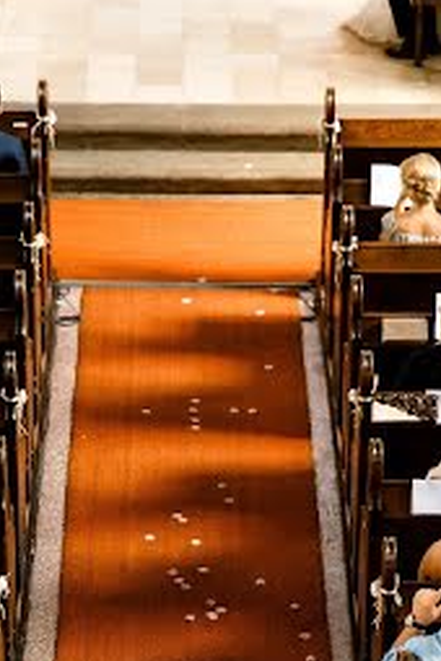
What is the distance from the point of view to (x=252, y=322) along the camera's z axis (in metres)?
17.0

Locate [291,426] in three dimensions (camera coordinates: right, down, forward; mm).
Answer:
(285, 383, 15612)

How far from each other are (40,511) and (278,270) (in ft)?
12.2

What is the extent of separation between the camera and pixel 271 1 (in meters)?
22.7

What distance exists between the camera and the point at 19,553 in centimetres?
1353

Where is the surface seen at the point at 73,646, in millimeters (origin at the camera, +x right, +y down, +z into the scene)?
(-498, 1074, 13267)

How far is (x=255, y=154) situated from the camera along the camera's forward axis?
2012 centimetres

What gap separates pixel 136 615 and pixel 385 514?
1624mm

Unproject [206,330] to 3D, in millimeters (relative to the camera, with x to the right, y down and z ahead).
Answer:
(-62, 0, 16913)

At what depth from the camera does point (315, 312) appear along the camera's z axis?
56.5 ft

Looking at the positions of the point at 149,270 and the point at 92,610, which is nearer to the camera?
the point at 92,610

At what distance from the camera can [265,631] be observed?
1338cm

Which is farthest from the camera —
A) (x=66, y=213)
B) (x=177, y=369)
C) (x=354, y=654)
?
(x=66, y=213)

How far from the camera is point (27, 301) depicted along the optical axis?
48.1 ft

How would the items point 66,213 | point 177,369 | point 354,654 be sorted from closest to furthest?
point 354,654
point 177,369
point 66,213

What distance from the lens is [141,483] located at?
14884 mm

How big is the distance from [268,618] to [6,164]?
3.41 meters

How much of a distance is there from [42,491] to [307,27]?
776 centimetres

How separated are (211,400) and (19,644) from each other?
2.89 metres

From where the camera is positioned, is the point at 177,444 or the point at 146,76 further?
the point at 146,76

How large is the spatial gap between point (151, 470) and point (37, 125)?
201cm

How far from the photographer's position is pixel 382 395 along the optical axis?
13180 mm

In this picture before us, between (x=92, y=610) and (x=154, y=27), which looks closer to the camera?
(x=92, y=610)
